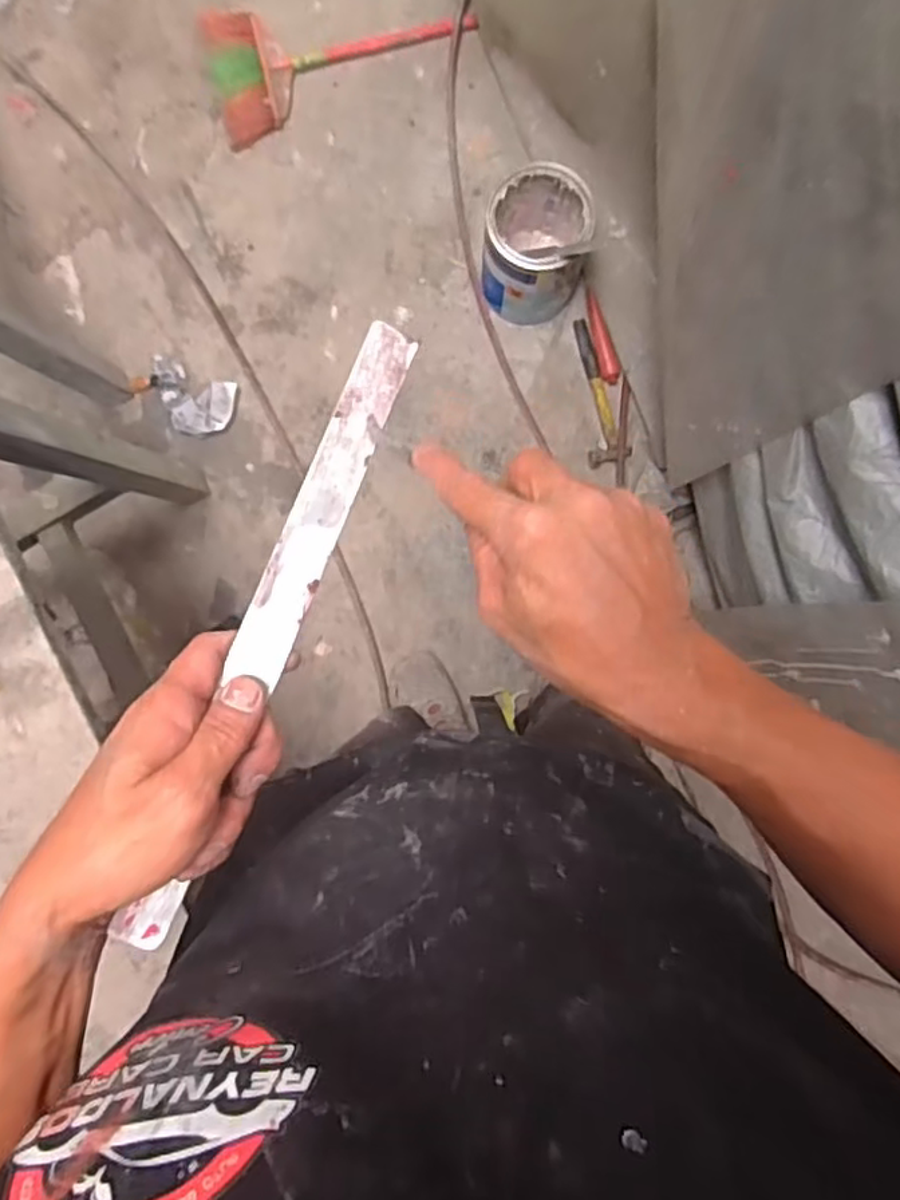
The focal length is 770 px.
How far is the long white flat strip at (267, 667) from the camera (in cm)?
35.4
